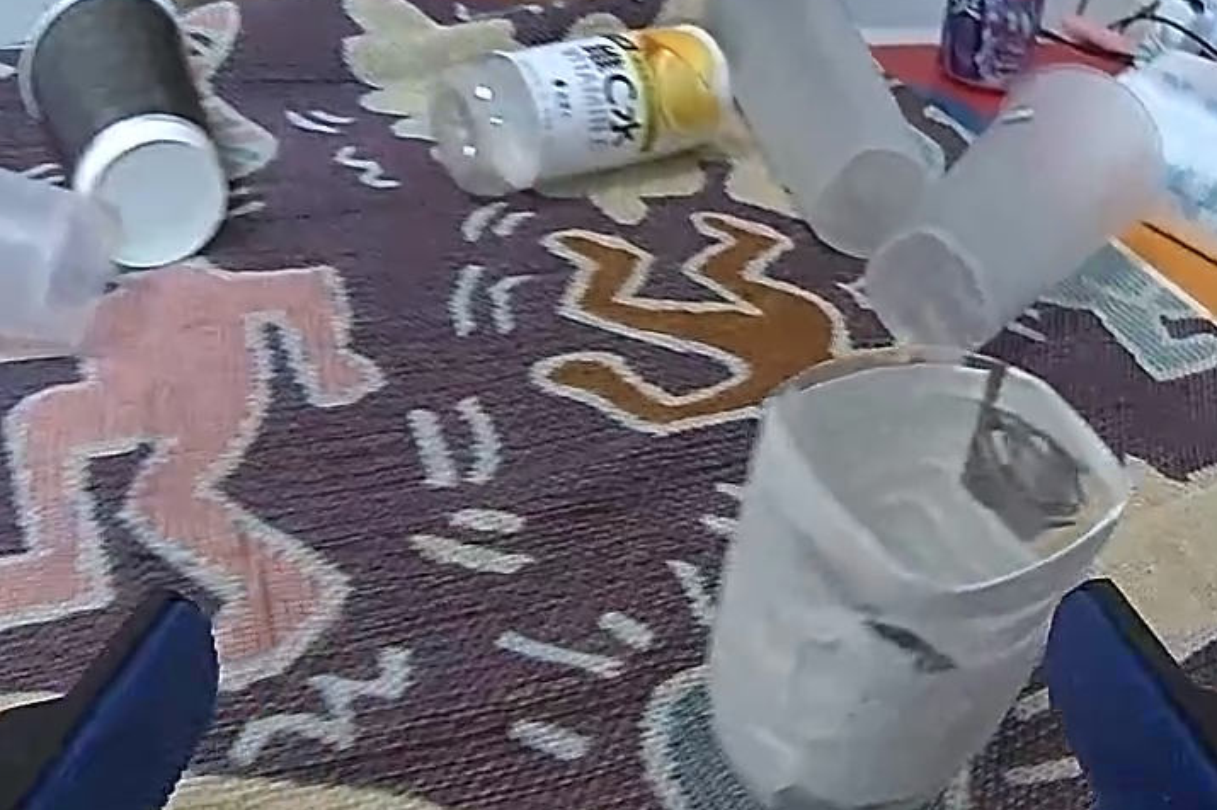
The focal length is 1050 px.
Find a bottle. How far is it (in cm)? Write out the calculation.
Position in the image: (574, 106)
Opposite edges: (433, 138), (727, 74)
Apparent size = √((727 − 433)² + (138 − 74)²) = 301 px
Physical size ≈ 14.0 cm
Depth = focal length × physical size ÷ apparent size = 1050 × 14.0 ÷ 301 = 48.8 cm
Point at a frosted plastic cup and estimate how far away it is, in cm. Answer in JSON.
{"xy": [885, 613], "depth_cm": 16.7}
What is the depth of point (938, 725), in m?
0.187
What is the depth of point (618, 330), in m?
0.390
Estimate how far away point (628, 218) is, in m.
0.461
